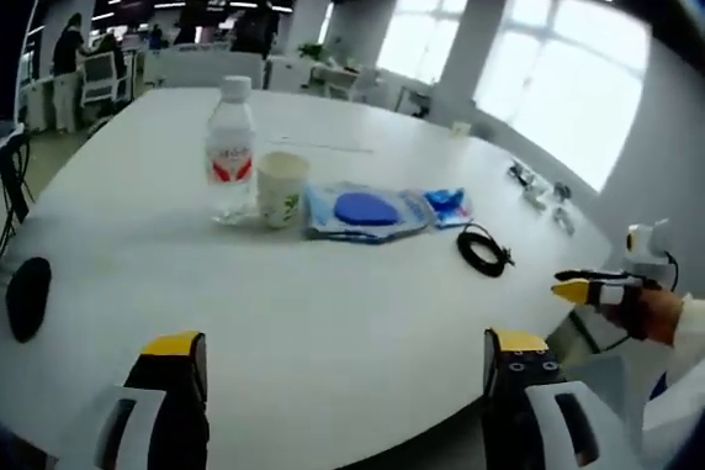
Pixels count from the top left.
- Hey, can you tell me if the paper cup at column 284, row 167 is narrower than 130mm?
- yes
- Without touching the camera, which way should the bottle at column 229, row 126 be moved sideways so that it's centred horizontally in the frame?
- right
